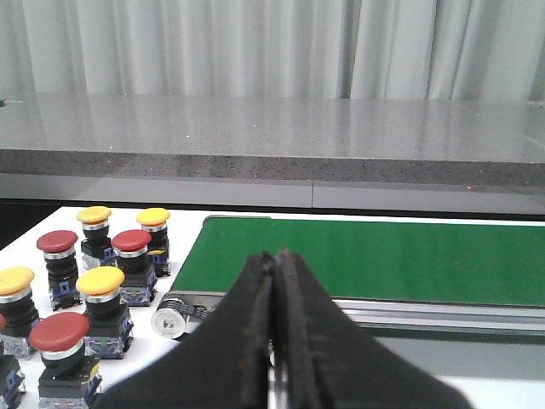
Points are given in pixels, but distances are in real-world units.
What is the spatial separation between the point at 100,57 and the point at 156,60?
152mm

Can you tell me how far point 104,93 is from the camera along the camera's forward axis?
117.7 cm

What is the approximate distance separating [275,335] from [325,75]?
108.6cm

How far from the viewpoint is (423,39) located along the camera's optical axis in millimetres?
1057

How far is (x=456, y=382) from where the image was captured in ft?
1.155

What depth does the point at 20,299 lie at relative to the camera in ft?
1.191

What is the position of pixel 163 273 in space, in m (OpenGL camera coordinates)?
(-0.131, -0.106, -0.503)

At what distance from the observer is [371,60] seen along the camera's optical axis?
1.095m

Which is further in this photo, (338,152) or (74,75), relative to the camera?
(74,75)

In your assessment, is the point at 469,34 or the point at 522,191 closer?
the point at 522,191

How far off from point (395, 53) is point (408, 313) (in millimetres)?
884

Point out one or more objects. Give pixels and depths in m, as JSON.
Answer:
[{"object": "green belt", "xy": [383, 256], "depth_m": 0.408}]

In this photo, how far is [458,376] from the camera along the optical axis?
358 mm

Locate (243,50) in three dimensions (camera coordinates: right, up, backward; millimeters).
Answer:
(-78, 359, -1113)

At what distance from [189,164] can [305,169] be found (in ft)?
0.603

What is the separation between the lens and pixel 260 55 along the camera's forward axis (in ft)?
3.662

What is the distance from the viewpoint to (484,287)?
1.170ft
